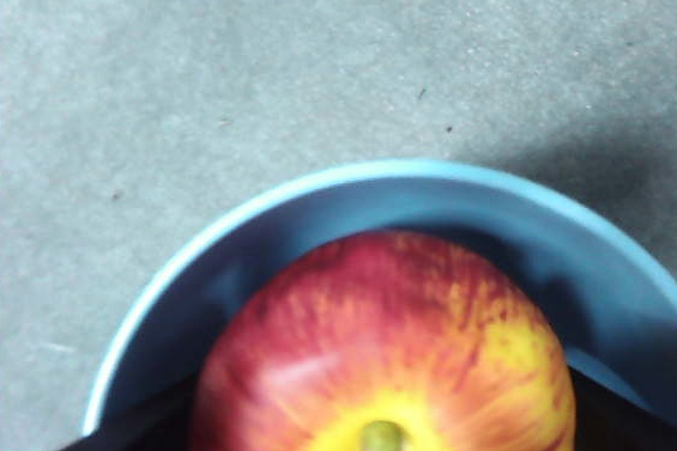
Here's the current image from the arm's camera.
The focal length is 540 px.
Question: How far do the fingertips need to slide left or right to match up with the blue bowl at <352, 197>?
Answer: left: 0.007 m

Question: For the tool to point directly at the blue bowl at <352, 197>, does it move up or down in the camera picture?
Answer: up

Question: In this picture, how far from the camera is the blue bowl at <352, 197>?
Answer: 0.105 m

